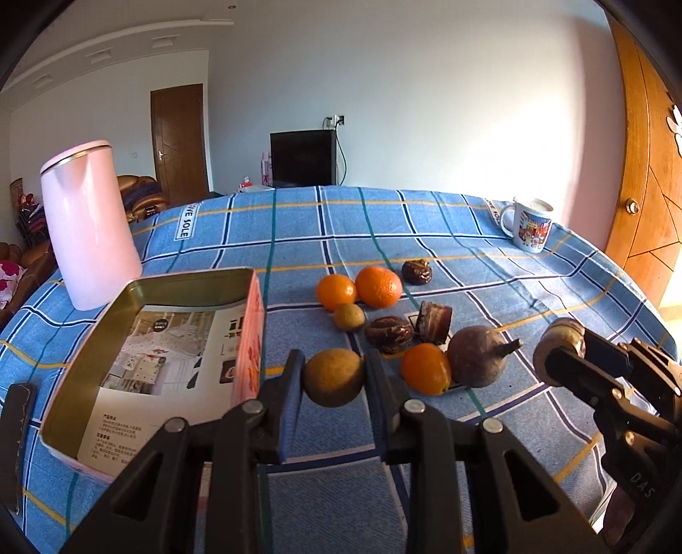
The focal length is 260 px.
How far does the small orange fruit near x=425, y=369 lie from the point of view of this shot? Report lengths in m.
About 0.166 m from the camera.
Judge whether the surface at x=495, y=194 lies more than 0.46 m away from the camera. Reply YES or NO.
YES
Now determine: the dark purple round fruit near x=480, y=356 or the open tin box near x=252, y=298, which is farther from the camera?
That would be the open tin box.
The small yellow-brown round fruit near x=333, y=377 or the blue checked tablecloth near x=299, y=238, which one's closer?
It looks like the small yellow-brown round fruit is nearer.
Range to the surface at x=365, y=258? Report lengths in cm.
35.1 cm, roughly.
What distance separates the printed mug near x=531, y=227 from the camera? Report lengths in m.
Close to 0.384 m.
